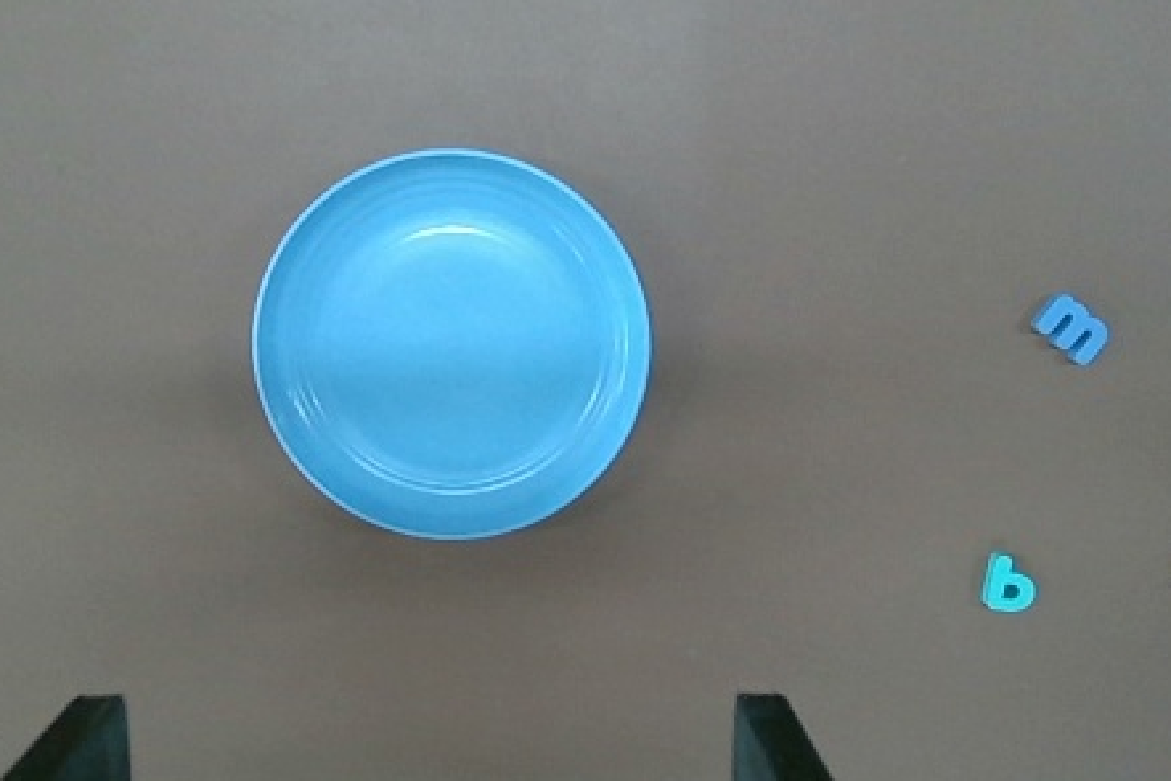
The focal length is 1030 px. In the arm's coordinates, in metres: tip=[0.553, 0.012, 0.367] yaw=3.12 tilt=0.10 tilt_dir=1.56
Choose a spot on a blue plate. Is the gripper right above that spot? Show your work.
Blue plate: pixel (451, 316)
Where the gripper would land: (476, 314)
Gap right in the image ~ -0.013 m
Gap up in the image ~ 0.000 m
Image right, in the arm's axes = (cos(yaw), sin(yaw)) = (cos(3.12), sin(3.12)) = (-1.000, 0.022)
Image up, in the arm's axes = (-sin(yaw), cos(yaw)) = (-0.022, -1.000)
Move = gap right * image right + gap up * image up = -0.013 * (-1.000, 0.022) + 0.000 * (-0.022, -1.000) = (0.013, 0.000) m
New position = tip + move = (0.553, 0.012) + (0.013, 0.000) = (0.566, 0.012) m
Distance to move = sqrt(0.013**2 + 0.000**2) = 0.013 m
Lined up (within 0.02 m)? 0.013 < 0.02, so yes
